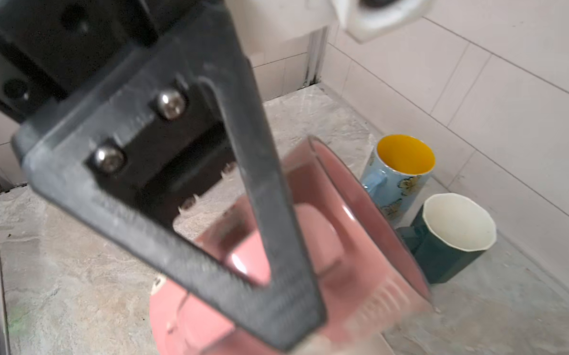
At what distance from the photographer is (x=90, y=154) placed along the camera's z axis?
0.252 feet

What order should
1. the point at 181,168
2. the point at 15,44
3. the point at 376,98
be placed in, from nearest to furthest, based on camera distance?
the point at 15,44
the point at 181,168
the point at 376,98

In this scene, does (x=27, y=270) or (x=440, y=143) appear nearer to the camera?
(x=27, y=270)

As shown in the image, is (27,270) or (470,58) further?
(470,58)

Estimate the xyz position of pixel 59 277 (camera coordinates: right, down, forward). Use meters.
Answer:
(-0.332, 0.136, 0.412)

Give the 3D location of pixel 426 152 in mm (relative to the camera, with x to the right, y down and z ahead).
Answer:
(198, -29, 516)

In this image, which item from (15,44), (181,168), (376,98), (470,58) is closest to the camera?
(15,44)

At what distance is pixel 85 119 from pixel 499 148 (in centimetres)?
62.4

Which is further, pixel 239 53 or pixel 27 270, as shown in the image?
pixel 27 270

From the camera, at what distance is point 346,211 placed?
0.113 metres

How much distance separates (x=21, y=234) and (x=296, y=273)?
57.0cm

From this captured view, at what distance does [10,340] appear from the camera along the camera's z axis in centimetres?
34.7

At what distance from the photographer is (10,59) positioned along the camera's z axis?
0.240 feet

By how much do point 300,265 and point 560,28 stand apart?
551 mm

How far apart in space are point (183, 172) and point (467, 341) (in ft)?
1.573

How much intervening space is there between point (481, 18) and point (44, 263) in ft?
2.385

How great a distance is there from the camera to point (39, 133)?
75mm

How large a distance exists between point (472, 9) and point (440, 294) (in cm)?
39.1

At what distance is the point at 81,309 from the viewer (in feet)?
1.274

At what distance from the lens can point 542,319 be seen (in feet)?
1.585

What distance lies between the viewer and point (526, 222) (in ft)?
1.863

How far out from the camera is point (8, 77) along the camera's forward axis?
0.246 ft

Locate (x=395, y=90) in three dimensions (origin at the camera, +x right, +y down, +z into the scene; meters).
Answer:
(0.206, -0.152, 0.701)
